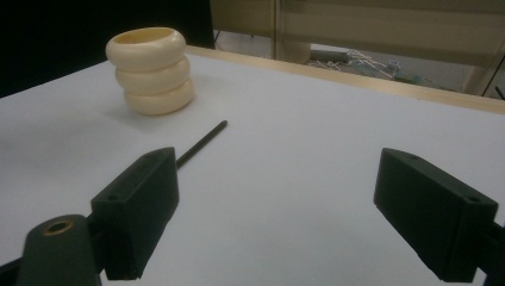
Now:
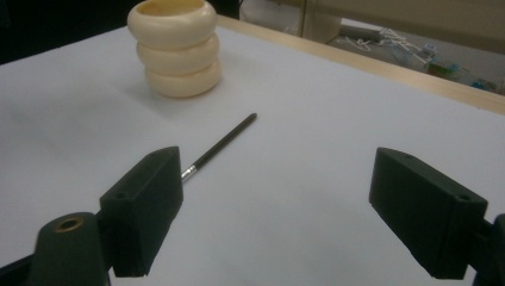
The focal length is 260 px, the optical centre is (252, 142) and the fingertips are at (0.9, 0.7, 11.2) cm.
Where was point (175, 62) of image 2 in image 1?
[151, 82]
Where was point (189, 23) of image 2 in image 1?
[161, 47]
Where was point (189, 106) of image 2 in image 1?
[167, 121]
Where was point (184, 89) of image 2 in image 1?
[160, 107]
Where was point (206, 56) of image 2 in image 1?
[179, 76]
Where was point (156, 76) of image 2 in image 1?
[135, 97]
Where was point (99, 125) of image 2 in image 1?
[83, 144]
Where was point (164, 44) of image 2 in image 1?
[140, 67]
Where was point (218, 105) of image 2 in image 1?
[193, 118]
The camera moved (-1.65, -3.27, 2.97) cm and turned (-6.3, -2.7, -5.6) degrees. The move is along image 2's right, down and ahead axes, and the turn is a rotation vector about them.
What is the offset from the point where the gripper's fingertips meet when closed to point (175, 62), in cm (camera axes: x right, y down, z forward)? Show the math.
Match in image 1: (151, 82)
Lens distortion: small
Without the rotation = (151, 82) rotated by (6.3, 2.7, 5.6) degrees = (169, 43)
Disparity in y = 43 - 62 = -19 px
Pixels from centre = 43 - 142 = -99 px
Depth = (focal length × move down - pixels from centre × move ahead) / disparity = (260 × (-3.27) - (-99) × 2.97) / (-19) = (-850.2 - (-294.03)) / (-19) = -556.17 / (-19) = 29.3 cm
Right of the camera = (x - centre x) × depth / focal length = (175 - 252) × 29.3 / 260 = -8.7 cm
Down from the camera = (y - centre y) × depth / focal length = (62 - 142) × 29.3 / 260 = -9.0 cm
From the fingertips = (right, down, depth) - fingertips = (-8.7, -9.0, 29.3) - (0.9, 0.7, 11.2) = (-9.6, -9.7, 18.1) cm
If I closed now, would that point be between the fingertips? no
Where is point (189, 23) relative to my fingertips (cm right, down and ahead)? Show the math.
Match in image 1: (161, 47)
Lens distortion: small
Without the rotation = (161, 47) rotated by (6.3, 2.7, 5.6) degrees = (182, 7)
Disparity in y = 7 - 23 = -16 px
Pixels from centre = 7 - 142 = -135 px
Depth = (focal length × move down - pixels from centre × move ahead) / disparity = (260 × (-3.27) - (-135) × 2.97) / (-16) = (-850.2 - (-400.95)) / (-16) = -449.25 / (-16) = 28.1 cm
Right of the camera = (x - centre x) × depth / focal length = (189 - 252) × 28.1 / 260 = -6.8 cm
Down from the camera = (y - centre y) × depth / focal length = (23 - 142) × 28.1 / 260 = -12.9 cm
From the fingertips = (right, down, depth) - fingertips = (-6.8, -12.9, 28.1) - (0.9, 0.7, 11.2) = (-7.7, -13.6, 16.9) cm
If I closed now, would that point be between the fingertips? no
